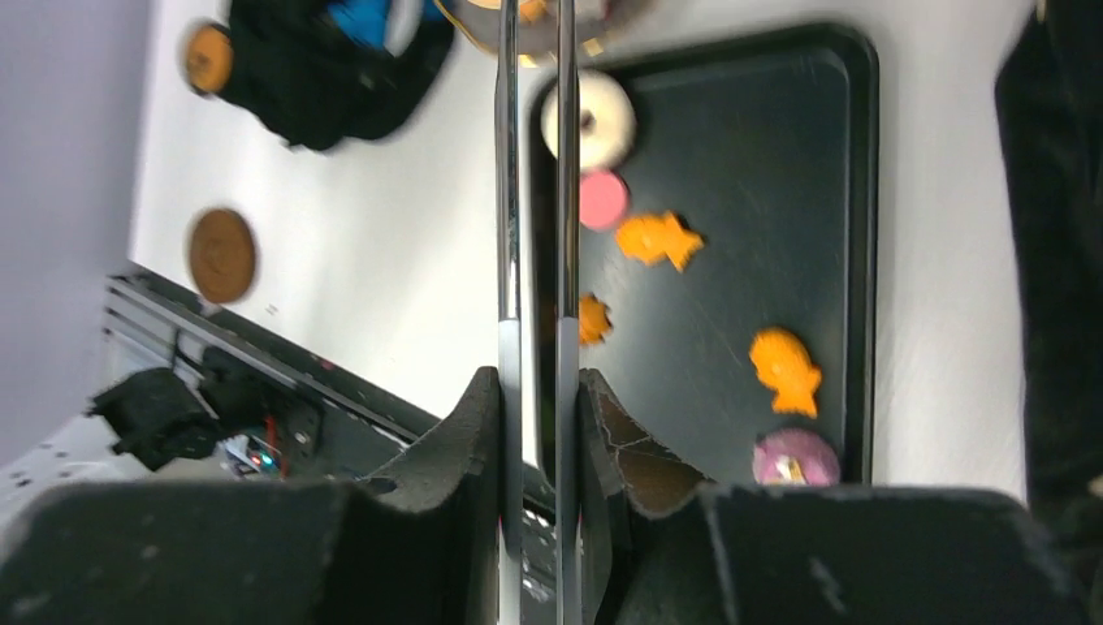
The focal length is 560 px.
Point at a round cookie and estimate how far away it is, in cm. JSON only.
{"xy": [224, 248], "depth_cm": 63.0}
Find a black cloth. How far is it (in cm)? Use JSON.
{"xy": [327, 90], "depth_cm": 47.8}
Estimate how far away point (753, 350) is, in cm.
39.1
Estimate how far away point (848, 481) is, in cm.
37.8
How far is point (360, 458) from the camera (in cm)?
57.6
